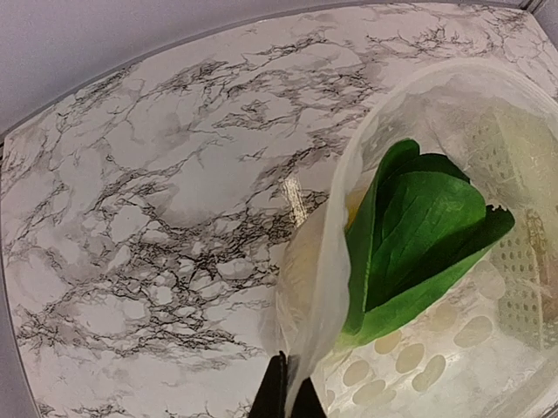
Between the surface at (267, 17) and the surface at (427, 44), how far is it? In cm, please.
24.6 centimeters

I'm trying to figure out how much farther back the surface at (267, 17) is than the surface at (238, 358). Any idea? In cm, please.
8.3 centimeters

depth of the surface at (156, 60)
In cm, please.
36.5 centimeters

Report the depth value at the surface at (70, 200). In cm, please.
33.0 centimeters

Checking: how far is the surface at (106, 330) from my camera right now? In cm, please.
29.8 centimeters

